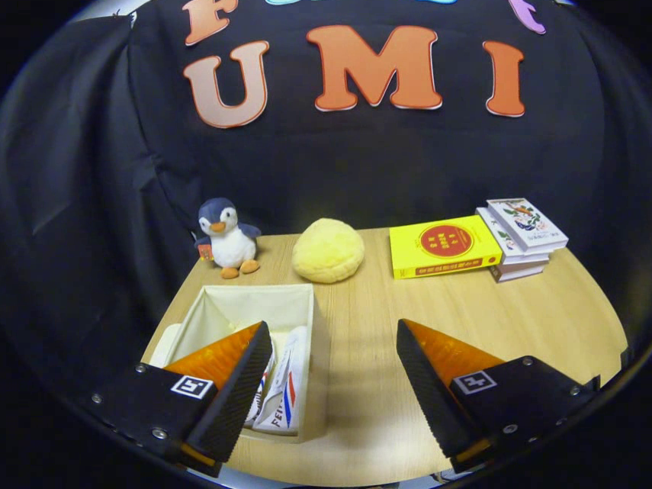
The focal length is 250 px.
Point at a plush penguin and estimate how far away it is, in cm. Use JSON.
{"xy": [233, 236], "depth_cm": 58.8}
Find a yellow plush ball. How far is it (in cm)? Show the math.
Pixel: (328, 249)
Edge pixels: (299, 237), (358, 267)
Size in pixels = sqrt((358 - 299)^2 + (267 - 237)^2) = 66 px
Physical size: about 15.0 cm
Distance = focal length * physical size / size in pixels = 250 * 15.0 / 66 = 56.8 cm
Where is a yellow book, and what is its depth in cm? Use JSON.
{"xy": [443, 246], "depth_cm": 55.6}
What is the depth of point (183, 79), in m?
0.60
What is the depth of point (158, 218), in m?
0.81
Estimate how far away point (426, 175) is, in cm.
71.3
